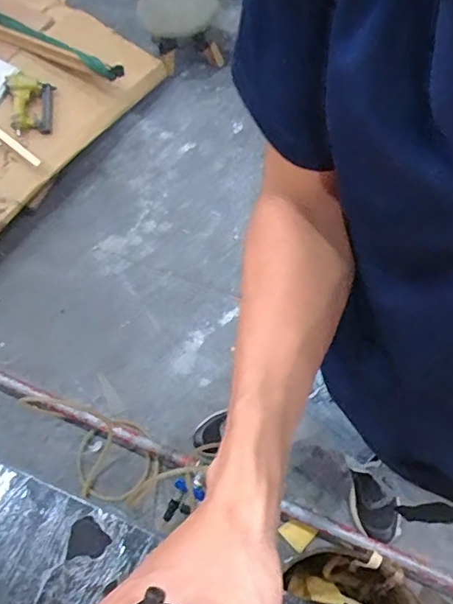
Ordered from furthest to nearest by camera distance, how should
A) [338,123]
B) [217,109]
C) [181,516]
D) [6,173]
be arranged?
[217,109]
[6,173]
[181,516]
[338,123]

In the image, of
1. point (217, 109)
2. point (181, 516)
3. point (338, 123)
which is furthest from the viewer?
point (217, 109)

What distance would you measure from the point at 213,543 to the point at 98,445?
1.169 metres

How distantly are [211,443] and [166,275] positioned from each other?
0.550 metres

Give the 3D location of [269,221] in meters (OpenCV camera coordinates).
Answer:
(0.031, -0.058, 0.362)

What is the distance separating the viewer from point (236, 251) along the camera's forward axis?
1.562 meters

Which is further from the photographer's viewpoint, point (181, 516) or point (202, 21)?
point (202, 21)

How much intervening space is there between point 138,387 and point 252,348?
112.2 centimetres

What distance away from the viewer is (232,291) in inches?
58.86

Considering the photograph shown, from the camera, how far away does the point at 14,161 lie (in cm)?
156.8

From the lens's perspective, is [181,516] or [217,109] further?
[217,109]

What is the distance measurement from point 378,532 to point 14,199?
135.5 centimetres

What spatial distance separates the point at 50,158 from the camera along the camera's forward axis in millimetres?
1571

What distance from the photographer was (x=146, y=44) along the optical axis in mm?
1895

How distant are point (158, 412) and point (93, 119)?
0.949 m

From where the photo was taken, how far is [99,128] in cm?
163.9

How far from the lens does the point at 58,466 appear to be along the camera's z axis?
4.372 ft

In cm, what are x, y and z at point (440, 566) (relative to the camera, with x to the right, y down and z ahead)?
(48.1, 59.4, 114.6)

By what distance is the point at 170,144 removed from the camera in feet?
5.594

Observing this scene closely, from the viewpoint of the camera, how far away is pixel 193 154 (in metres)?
1.695

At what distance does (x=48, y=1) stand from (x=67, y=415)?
1429 millimetres

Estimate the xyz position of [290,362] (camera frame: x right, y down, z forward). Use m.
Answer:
(0.038, 0.036, 0.303)
